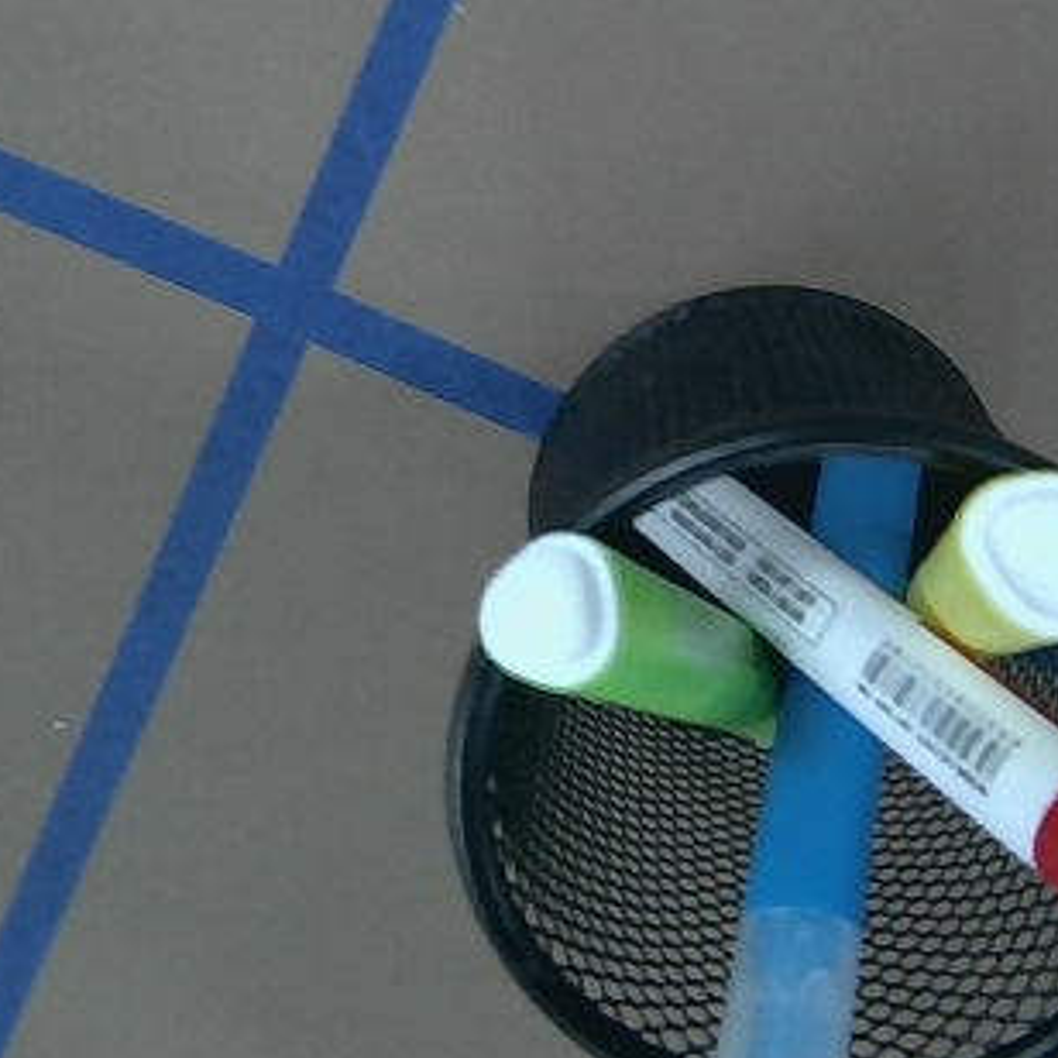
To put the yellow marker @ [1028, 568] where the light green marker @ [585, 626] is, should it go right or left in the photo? left
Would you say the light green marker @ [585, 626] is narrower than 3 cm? yes
